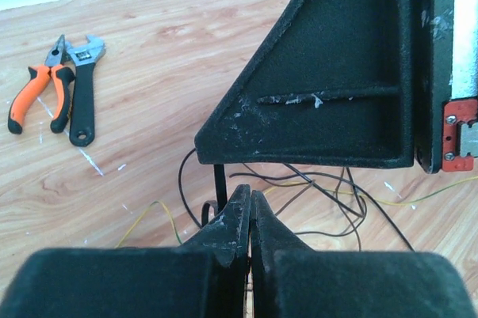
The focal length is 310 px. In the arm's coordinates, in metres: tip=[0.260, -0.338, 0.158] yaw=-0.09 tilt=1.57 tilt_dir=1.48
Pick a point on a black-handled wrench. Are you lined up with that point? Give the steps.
Black-handled wrench: at (84, 55)
Spot straight below the gripper: (249, 195)
Offset right in the image ≈ -0.208 m
Offset up in the image ≈ 0.268 m
Image right, in the arm's axes = (cos(yaw), sin(yaw)) = (cos(-0.09), sin(-0.09)) = (0.996, -0.090)
Image up, in the arm's axes = (-sin(yaw), cos(yaw)) = (0.090, 0.996)
Move = offset right × image right + offset up × image up = -0.208 × (0.996, -0.090) + 0.268 × (0.090, 0.996) = (-0.183, 0.286) m
Target = tip + move = (0.260, -0.338) + (-0.183, 0.286) = (0.077, -0.052) m
Distance to move = √((-0.183)² + 0.286²) = 0.340 m
Lined up (within 0.02 m)? 0.340 ≥ 0.02, so no
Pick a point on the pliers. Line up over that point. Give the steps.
Pliers: at (54, 69)
Spot straight below the gripper: (249, 195)
Offset right in the image ≈ -0.224 m
Offset up in the image ≈ 0.224 m
Image right, in the arm's axes = (cos(yaw), sin(yaw)) = (cos(-0.09), sin(-0.09)) = (0.996, -0.090)
Image up, in the arm's axes = (-sin(yaw), cos(yaw)) = (0.090, 0.996)
Move = offset right × image right + offset up × image up = -0.224 × (0.996, -0.090) + 0.224 × (0.090, 0.996) = (-0.203, 0.243) m
Target = tip + move = (0.260, -0.338) + (-0.203, 0.243) = (0.057, -0.095) m
Distance to move = √((-0.203)² + 0.243²) = 0.317 m
Lined up before moving (within 0.02 m)? 0.317 ≥ 0.02, so no
